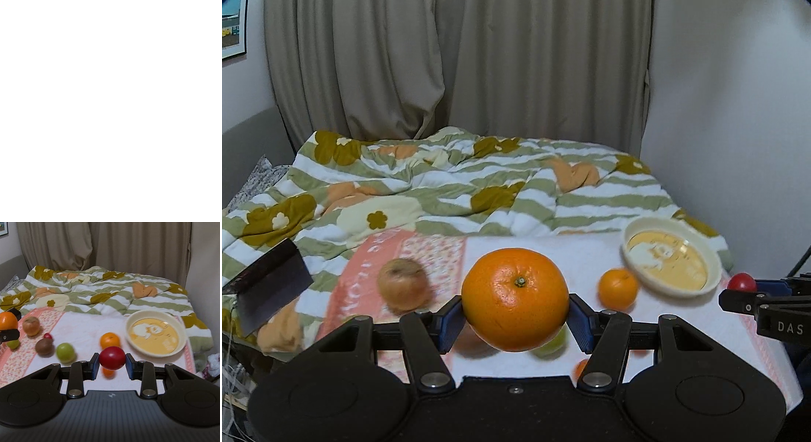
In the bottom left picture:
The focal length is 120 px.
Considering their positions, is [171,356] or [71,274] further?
[71,274]

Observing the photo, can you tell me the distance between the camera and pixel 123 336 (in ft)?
1.296

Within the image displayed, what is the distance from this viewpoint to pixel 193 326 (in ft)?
1.735

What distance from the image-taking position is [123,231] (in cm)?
104.0

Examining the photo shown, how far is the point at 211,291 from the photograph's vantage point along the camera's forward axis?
70.5 centimetres

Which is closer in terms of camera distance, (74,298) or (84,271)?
(74,298)

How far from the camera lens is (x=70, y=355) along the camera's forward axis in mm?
312

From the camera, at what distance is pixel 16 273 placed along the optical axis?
1.180 m

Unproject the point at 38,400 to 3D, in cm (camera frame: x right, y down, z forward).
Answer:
(-3.4, 3.3, 4.7)

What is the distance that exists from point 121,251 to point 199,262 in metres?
0.864

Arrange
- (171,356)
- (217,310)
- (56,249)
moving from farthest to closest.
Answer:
(56,249) → (217,310) → (171,356)

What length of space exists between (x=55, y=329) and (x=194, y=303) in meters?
1.197

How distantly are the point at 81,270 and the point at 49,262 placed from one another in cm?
46.9

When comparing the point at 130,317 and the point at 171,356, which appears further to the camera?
the point at 130,317

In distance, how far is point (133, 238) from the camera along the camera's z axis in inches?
42.77

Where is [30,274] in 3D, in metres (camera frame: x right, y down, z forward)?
(-0.834, -0.591, 1.029)

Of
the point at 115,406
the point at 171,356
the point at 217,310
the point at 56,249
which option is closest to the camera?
the point at 115,406

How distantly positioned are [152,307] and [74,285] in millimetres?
670

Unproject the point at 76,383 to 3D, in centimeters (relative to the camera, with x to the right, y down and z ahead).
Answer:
(-2.0, 3.1, 7.0)

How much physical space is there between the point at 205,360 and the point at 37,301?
1.223 metres

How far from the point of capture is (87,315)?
1.567ft

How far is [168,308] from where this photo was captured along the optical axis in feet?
2.614

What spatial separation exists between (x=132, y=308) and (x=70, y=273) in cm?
75.5
